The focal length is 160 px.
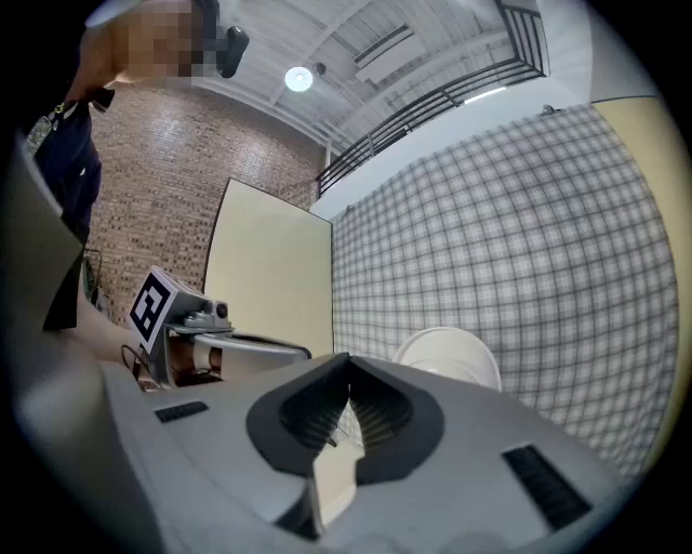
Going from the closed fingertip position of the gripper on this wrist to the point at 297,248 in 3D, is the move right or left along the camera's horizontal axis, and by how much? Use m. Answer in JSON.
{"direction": "left", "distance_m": 0.337}

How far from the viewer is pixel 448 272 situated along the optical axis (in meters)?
0.594

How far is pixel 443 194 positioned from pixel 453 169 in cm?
13.6

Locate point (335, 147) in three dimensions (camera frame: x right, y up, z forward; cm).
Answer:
(-27.2, 315.4, 346.5)

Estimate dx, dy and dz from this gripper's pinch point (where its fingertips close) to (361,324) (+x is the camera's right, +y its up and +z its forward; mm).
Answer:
(99, -253, 872)

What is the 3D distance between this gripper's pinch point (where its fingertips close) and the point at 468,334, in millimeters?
453

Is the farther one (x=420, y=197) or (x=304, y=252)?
(x=304, y=252)

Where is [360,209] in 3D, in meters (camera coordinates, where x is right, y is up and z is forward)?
(0.097, 0.453, 1.088)

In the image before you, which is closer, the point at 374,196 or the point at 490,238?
the point at 490,238

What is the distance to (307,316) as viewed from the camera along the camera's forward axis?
1099 millimetres

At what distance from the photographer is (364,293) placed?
0.982 m

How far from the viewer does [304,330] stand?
3.502ft

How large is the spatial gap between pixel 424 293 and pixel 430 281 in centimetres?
5.9

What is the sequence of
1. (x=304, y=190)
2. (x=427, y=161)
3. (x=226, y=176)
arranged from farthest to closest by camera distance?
(x=304, y=190), (x=226, y=176), (x=427, y=161)

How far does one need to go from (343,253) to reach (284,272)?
0.443m

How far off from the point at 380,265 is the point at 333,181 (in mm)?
2611

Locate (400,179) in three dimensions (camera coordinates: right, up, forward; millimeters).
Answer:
(301, 532, 812)

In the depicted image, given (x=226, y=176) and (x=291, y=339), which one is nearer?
(x=291, y=339)

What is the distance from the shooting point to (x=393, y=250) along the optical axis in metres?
0.832

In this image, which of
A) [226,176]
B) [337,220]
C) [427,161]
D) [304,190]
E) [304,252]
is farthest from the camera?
[304,190]

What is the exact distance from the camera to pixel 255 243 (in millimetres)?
908

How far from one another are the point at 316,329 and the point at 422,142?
6.650 ft

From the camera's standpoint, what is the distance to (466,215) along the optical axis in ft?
1.810

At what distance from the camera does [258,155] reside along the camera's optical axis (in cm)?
230.1

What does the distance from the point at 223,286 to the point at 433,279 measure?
103.1 cm

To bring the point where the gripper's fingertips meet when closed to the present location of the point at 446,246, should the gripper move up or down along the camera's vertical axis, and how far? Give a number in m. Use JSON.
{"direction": "up", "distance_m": 0.170}

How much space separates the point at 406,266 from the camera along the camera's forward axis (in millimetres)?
759
